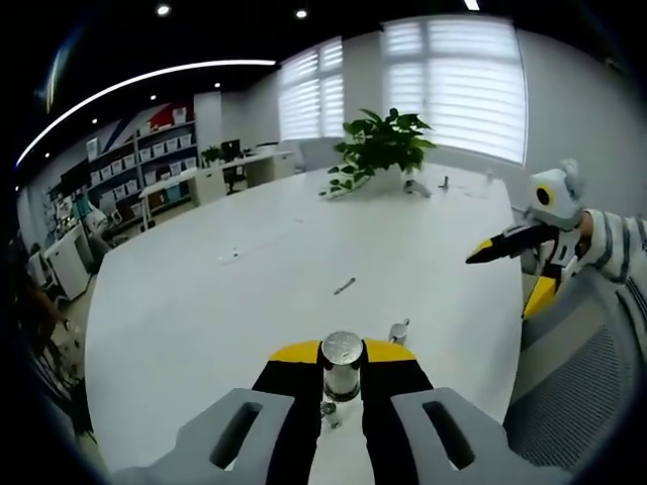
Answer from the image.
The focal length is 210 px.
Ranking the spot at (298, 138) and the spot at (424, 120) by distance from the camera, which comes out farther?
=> The spot at (298, 138).
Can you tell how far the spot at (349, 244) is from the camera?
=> Around 19.6 in.
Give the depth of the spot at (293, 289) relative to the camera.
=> Around 14.4 in.
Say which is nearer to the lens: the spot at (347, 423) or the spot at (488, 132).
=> The spot at (347, 423).
